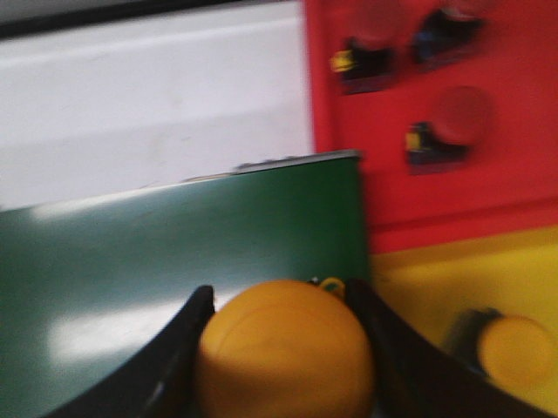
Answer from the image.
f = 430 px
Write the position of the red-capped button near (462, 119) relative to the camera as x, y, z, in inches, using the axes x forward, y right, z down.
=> (9.9, 4.1, -1.8)
